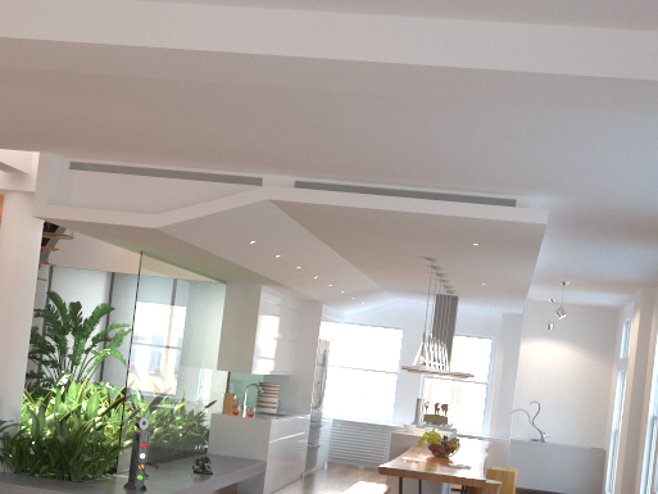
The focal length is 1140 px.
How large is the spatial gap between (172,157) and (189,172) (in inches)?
16.6

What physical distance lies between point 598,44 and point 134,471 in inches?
222

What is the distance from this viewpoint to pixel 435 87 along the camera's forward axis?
453 centimetres

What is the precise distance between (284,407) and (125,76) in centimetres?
987

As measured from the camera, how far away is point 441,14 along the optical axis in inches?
165

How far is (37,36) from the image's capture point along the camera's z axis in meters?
4.46

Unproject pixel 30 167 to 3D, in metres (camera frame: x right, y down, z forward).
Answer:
(-2.34, -0.62, 8.94)

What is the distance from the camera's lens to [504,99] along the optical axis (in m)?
4.59

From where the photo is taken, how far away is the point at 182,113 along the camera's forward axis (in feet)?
19.6

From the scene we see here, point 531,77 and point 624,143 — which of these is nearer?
point 531,77

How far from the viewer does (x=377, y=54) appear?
4.25m

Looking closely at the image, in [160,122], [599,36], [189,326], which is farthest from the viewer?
[189,326]

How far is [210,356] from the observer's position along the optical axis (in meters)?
12.1

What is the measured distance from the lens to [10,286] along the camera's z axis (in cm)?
891

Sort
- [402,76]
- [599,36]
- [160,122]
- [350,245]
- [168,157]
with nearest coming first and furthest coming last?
[599,36]
[402,76]
[160,122]
[168,157]
[350,245]

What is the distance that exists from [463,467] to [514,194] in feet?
11.6

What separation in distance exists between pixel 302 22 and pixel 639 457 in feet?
29.2

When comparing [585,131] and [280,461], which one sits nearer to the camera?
[585,131]

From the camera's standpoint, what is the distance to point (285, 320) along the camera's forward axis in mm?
13867

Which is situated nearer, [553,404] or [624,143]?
[624,143]

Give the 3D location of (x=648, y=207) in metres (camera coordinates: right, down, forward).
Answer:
(2.01, -0.24, 7.25)

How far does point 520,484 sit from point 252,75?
12137 mm

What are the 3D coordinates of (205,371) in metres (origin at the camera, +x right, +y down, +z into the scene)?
(-1.30, 1.32, 11.95)
